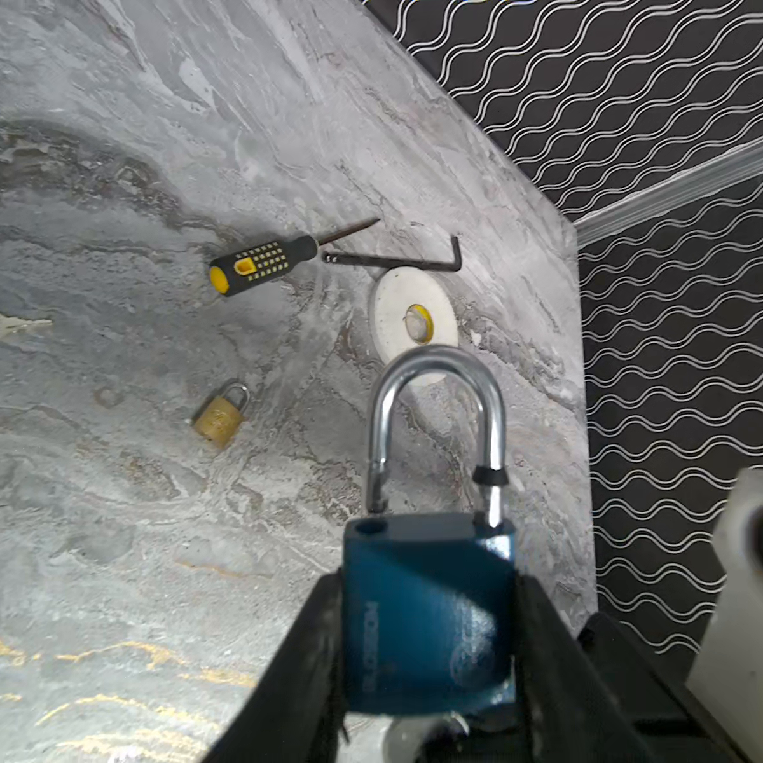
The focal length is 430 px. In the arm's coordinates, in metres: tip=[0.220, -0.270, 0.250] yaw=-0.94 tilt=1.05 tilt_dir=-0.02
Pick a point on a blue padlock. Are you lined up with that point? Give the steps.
Blue padlock: at (430, 628)
Spot straight below the gripper: (428, 604)
Gap right in the picture: about -0.009 m
Gap up in the picture: about -0.002 m
Picture right, in the arm's axes = (cos(yaw), sin(yaw)) = (cos(-0.94), sin(-0.94)) = (0.590, -0.808)
Picture up, in the arm's axes = (-sin(yaw), cos(yaw)) = (0.808, 0.590)
Move = gap right * picture right + gap up * picture up = -0.009 * (0.590, -0.808) + (-0.002) * (0.808, 0.590) = (-0.007, 0.006) m
Goal = tip + move = (0.220, -0.270) + (-0.007, 0.006) = (0.213, -0.264) m
Distance to move = sqrt((-0.007)^2 + 0.006^2) = 0.009 m
Lined up (within 0.02 m)? 0.009 < 0.02, so yes
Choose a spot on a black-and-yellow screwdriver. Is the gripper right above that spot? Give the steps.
Black-and-yellow screwdriver: at (262, 264)
Spot straight below the gripper: (428, 604)
Gap right in the picture: about 0.047 m, ignoring height (the point only appears left of the landing spot because of the viewpoint)
Gap up in the picture: about 0.173 m
Picture right, in the arm's axes = (cos(yaw), sin(yaw)) = (cos(-0.94), sin(-0.94)) = (0.590, -0.808)
Picture up, in the arm's axes = (-sin(yaw), cos(yaw)) = (0.808, 0.590)
Move = gap right * picture right + gap up * picture up = 0.047 * (0.590, -0.808) + 0.173 * (0.808, 0.590) = (0.168, 0.064) m
Goal = tip + move = (0.220, -0.270) + (0.168, 0.064) = (0.388, -0.206) m
Distance to move = sqrt(0.168^2 + 0.064^2) = 0.180 m
Lined up (within 0.02 m)? 0.180 >= 0.02, so no
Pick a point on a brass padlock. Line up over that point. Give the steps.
Brass padlock: at (220, 420)
Spot straight below the gripper: (428, 604)
Gap right in the picture: about 0.040 m, ignoring height (the point only appears left of the landing spot because of the viewpoint)
Gap up in the picture: about 0.068 m
Picture right, in the arm's axes = (cos(yaw), sin(yaw)) = (cos(-0.94), sin(-0.94)) = (0.590, -0.808)
Picture up, in the arm's axes = (-sin(yaw), cos(yaw)) = (0.808, 0.590)
Move = gap right * picture right + gap up * picture up = 0.040 * (0.590, -0.808) + 0.068 * (0.808, 0.590) = (0.079, 0.008) m
Goal = tip + move = (0.220, -0.270) + (0.079, 0.008) = (0.299, -0.262) m
Distance to move = sqrt(0.079^2 + 0.008^2) = 0.079 m
Lined up to begin with (within 0.02 m)? 0.079 >= 0.02, so no
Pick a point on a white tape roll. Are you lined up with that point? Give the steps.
White tape roll: at (412, 323)
Spot straight below the gripper: (428, 604)
Gap right in the picture: about 0.218 m, ignoring height (the point only appears left of the landing spot because of the viewpoint)
Gap up in the picture: about 0.184 m
Picture right, in the arm's axes = (cos(yaw), sin(yaw)) = (cos(-0.94), sin(-0.94)) = (0.590, -0.808)
Picture up, in the arm's axes = (-sin(yaw), cos(yaw)) = (0.808, 0.590)
Move = gap right * picture right + gap up * picture up = 0.218 * (0.590, -0.808) + 0.184 * (0.808, 0.590) = (0.277, -0.068) m
Goal = tip + move = (0.220, -0.270) + (0.277, -0.068) = (0.497, -0.338) m
Distance to move = sqrt(0.277^2 + (-0.068)^2) = 0.285 m
Lined up (within 0.02 m)? 0.285 >= 0.02, so no
